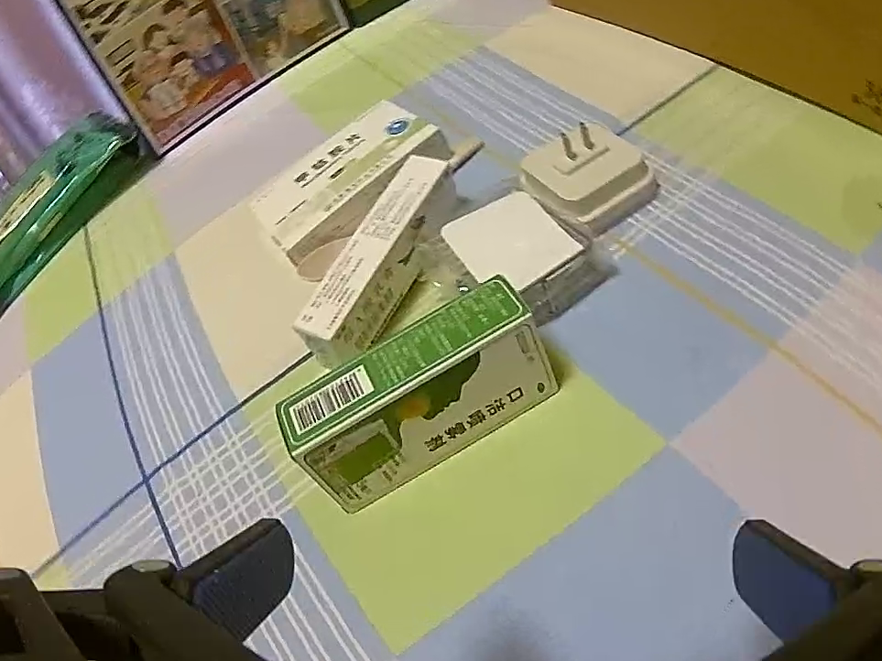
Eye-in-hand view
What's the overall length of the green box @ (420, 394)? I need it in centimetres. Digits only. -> 11.3
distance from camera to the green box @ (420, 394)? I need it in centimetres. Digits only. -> 27.7
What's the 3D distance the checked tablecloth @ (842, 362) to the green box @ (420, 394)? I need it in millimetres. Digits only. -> 189
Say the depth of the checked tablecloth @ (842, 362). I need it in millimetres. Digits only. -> 291
